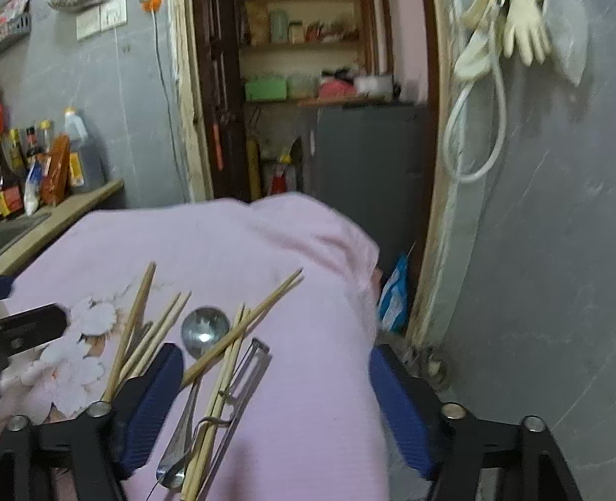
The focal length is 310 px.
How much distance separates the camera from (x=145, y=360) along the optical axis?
0.710ft

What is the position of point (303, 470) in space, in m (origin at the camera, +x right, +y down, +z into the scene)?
(0.001, 0.126, 0.146)

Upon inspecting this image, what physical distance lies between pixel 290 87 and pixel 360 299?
5.993 feet

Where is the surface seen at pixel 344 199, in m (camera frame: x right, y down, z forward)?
(0.151, -0.206, 1.237)

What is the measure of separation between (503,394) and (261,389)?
79.8cm

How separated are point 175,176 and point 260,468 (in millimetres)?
802

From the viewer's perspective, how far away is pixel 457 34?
2.005 feet

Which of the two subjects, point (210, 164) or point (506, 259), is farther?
point (210, 164)

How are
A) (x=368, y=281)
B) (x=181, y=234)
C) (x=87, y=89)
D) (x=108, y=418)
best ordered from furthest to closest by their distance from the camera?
(x=87, y=89) → (x=181, y=234) → (x=368, y=281) → (x=108, y=418)

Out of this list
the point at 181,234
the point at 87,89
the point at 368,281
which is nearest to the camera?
the point at 368,281

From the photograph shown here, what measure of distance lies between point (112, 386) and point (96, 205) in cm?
68.3

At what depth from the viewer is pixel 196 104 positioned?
2.369 feet

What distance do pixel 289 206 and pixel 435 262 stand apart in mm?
680

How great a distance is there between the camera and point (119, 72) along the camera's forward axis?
24.48 inches

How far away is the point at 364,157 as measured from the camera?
1153 mm

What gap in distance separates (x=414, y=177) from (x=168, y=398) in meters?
1.275

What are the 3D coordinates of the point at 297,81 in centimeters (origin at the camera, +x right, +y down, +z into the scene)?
(-4.4, -108.3, 177.0)

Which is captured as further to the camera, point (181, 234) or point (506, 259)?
point (506, 259)

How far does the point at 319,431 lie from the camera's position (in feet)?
0.553

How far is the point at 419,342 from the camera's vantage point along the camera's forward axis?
1.104 m

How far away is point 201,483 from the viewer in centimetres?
12.9

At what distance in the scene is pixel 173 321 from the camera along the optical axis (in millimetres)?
265

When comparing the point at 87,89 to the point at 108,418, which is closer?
the point at 108,418
